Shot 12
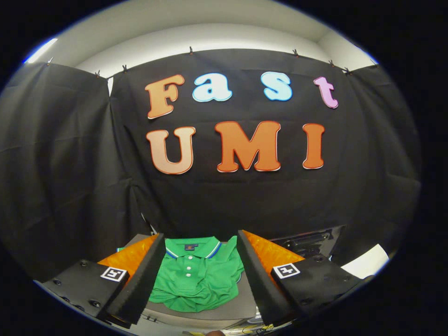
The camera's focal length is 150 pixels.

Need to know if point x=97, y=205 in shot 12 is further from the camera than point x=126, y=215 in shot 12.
no
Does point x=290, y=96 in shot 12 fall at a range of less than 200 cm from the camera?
yes
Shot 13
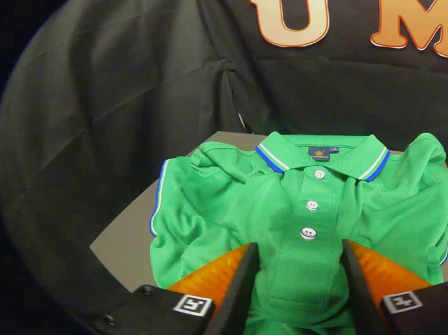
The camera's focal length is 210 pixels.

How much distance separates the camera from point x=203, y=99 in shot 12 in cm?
81.7
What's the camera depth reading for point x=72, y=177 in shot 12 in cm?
41.4
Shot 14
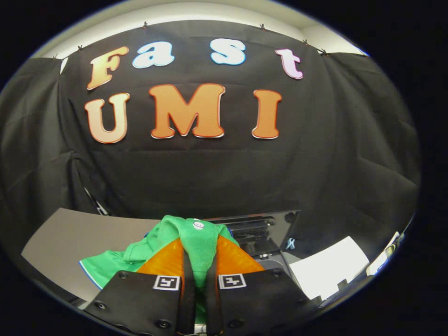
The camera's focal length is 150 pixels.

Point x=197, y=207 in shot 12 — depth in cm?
96.3
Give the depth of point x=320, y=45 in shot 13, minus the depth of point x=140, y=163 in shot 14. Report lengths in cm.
-21.1
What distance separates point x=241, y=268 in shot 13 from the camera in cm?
10.7
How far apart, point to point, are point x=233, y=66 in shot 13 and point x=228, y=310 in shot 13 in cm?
90.6
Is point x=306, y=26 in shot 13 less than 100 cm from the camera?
yes
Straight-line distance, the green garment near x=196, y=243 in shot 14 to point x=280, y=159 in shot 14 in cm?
91.1
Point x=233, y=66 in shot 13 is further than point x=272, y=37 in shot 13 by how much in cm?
14.2
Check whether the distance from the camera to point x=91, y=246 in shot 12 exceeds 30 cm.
yes
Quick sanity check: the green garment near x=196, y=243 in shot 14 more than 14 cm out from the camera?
no
